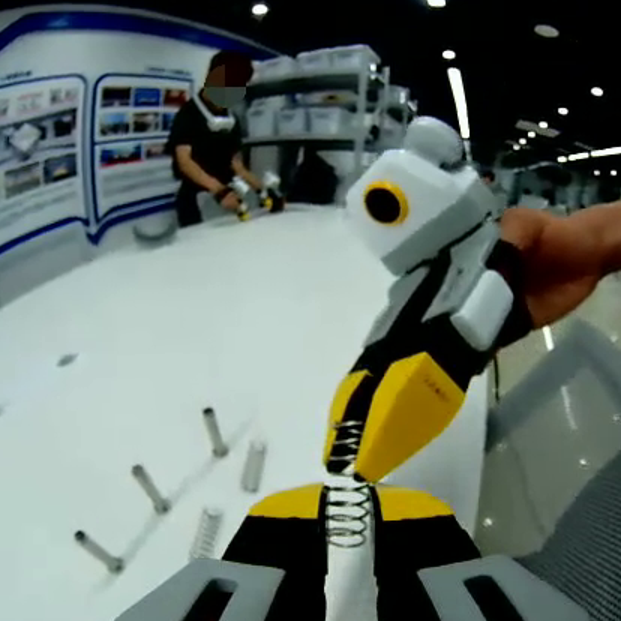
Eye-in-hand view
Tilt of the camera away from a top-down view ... 64°
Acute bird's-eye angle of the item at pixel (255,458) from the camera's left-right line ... 86°
